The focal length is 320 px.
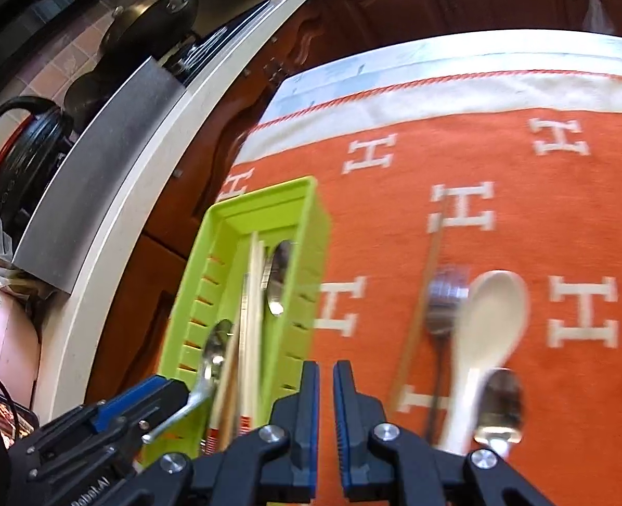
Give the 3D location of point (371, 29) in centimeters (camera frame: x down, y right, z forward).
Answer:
(-66.2, 16.6, 75.7)

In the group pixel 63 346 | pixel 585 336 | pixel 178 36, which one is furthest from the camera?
pixel 178 36

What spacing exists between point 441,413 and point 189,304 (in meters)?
0.214

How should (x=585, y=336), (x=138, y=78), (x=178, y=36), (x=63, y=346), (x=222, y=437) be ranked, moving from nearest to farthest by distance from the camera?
(x=585, y=336) < (x=222, y=437) < (x=63, y=346) < (x=138, y=78) < (x=178, y=36)

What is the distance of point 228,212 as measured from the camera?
0.964 ft

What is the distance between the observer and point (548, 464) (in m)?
0.104

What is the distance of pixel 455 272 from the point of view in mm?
183

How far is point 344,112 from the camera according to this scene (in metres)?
0.343

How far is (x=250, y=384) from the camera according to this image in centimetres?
20.6

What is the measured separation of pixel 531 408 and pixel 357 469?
0.128 metres

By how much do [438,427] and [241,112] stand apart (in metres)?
0.516

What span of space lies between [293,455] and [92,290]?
31.6cm

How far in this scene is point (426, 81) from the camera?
30.1 cm

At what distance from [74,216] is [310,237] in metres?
0.303

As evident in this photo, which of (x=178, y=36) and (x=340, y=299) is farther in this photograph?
(x=178, y=36)

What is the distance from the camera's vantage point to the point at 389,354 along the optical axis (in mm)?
188

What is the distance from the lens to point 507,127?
22.1cm

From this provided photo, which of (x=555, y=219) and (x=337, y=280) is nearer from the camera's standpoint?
(x=555, y=219)

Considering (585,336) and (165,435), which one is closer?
(585,336)

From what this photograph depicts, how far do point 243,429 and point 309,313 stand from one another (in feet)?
0.312

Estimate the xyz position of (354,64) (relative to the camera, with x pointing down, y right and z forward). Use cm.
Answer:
(-28.0, 6.1, 41.0)

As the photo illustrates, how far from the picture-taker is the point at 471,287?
0.166 m

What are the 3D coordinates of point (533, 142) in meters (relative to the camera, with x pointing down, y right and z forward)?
(-0.095, 0.177, 0.201)
